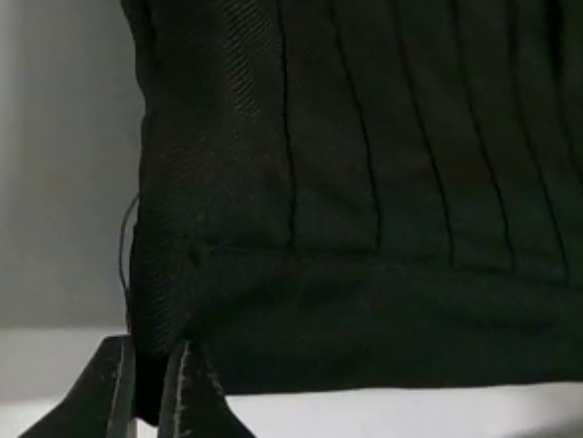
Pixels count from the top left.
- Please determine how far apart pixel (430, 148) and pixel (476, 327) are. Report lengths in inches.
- 2.6 in
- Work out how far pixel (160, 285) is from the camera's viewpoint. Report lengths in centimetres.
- 14.4 cm
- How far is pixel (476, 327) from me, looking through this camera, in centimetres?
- 28.8 cm
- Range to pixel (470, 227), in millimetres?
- 288 mm
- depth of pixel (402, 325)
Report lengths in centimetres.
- 25.5 cm
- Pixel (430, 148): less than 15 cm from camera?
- no
